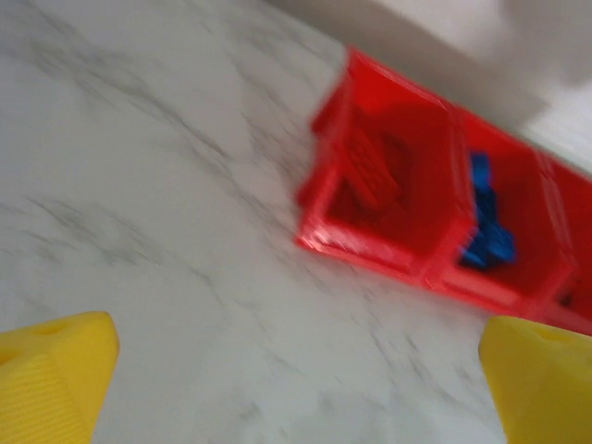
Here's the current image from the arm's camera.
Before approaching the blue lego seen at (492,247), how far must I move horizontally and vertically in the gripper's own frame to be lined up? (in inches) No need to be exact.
7 inches right, 5 inches down

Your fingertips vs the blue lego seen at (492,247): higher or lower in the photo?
lower

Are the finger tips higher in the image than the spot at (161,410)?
yes

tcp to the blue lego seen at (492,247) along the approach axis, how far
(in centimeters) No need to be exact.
22 centimeters

